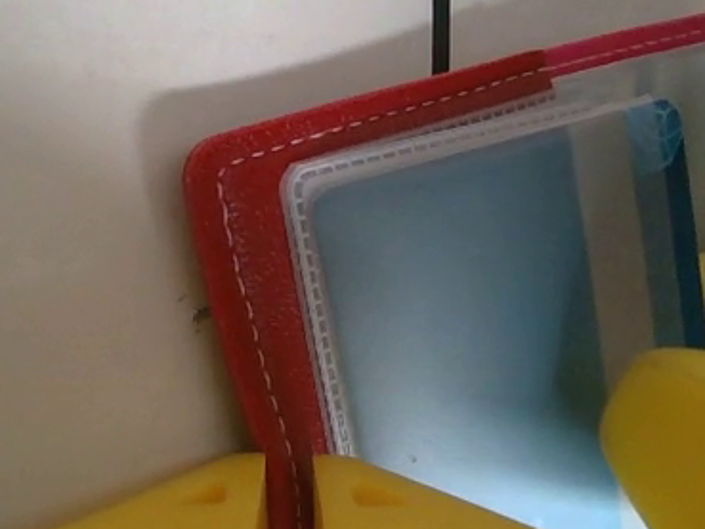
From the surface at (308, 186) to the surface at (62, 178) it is 28 mm.
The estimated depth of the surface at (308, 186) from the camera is 88 mm.
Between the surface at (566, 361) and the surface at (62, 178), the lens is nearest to the surface at (62, 178).
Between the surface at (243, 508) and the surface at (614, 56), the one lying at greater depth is the surface at (614, 56).
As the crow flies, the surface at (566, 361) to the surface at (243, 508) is 54 mm.
